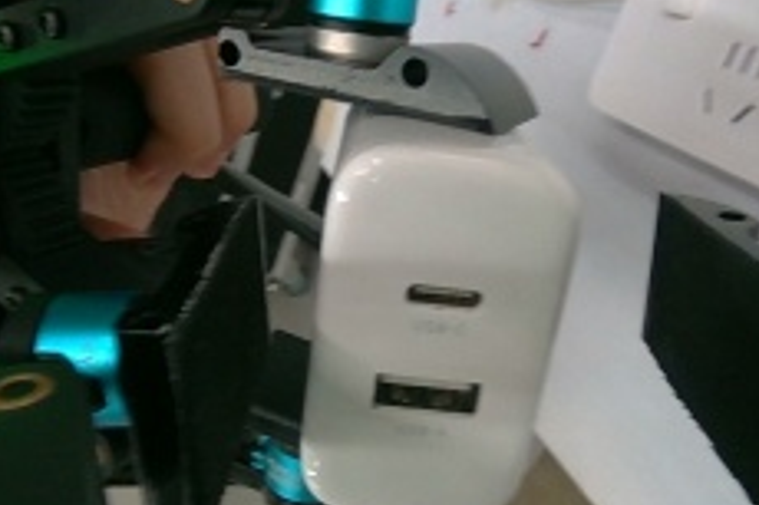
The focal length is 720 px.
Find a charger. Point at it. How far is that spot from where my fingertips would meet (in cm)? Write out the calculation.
Where the fingertips would meet: pixel (445, 292), depth: about 11.2 cm
Charger: pixel (450, 235), depth: about 6.2 cm
Ahead = object depth - fingertip depth = 6.2 - 11.2 = -5.0 cm
Right of the fingertips: about -0.3 cm
Down from the fingertips: about -0.8 cm
Distance = sqrt(ahead^2 + right^2 + down^2) = sqrt((-5.0)^2 + (-0.3)^2 + (-0.8)^2) = 5.1 cm
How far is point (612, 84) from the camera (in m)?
0.250
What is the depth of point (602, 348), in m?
0.272
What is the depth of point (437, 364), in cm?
6.6
